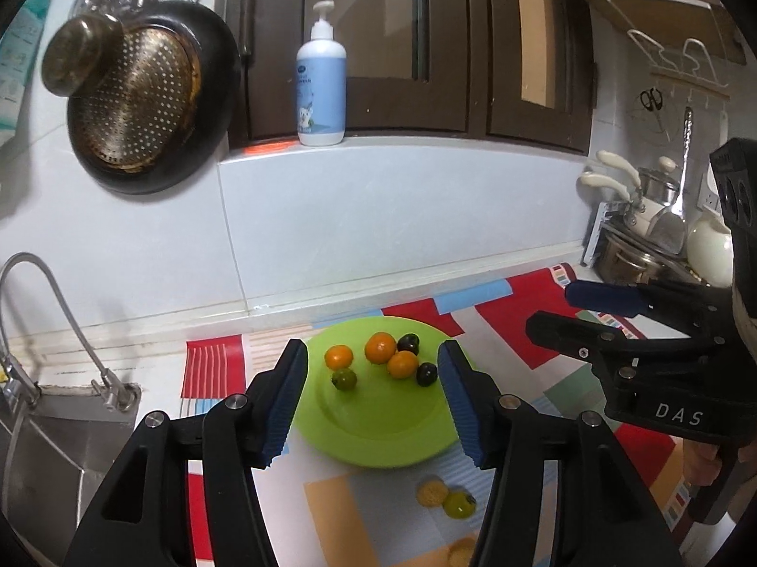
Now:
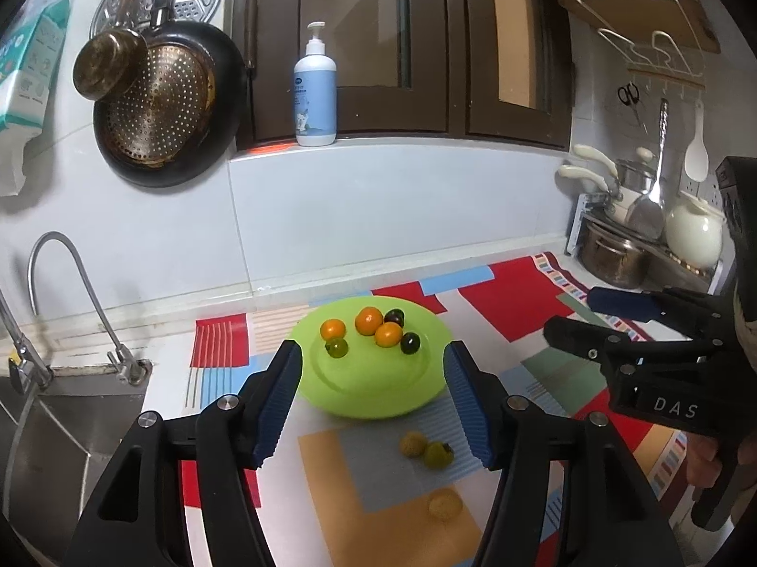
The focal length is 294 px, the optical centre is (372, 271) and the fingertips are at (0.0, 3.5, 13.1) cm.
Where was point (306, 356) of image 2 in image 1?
[311, 382]
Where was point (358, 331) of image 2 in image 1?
[368, 360]
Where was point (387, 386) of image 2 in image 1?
[402, 426]
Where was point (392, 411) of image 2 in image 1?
[409, 458]
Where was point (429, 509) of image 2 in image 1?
[450, 562]
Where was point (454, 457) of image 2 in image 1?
[476, 506]
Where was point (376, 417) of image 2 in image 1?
[392, 465]
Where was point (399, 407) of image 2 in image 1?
[417, 452]
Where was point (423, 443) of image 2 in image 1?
[444, 493]
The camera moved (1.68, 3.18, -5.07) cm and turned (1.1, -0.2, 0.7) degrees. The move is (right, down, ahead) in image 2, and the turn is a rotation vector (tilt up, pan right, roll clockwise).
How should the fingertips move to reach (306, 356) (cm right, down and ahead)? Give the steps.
In image 1: (311, 382)
Lens distortion: too large to triangulate
Estimated depth ≈ 35.3 cm
Right of the camera ≈ -8.3 cm
Down from the camera ≈ 10.8 cm
Offset = (right, down, depth) − fingertips = (-8.3, 10.8, 35.3) − (0.0, 3.5, 13.1) = (-8.3, 7.3, 22.2) cm
Would closing now pinch that exact spot? no
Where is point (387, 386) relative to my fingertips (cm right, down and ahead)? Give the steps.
In image 1: (402, 426)
Lens distortion: too large to triangulate
Estimated depth ≈ 32.2 cm
Right of the camera ≈ 1.8 cm
Down from the camera ≈ 13.5 cm
Offset = (right, down, depth) − fingertips = (1.8, 13.5, 32.2) − (0.0, 3.5, 13.1) = (1.8, 10.0, 19.1) cm
Would closing now pinch that exact spot? no
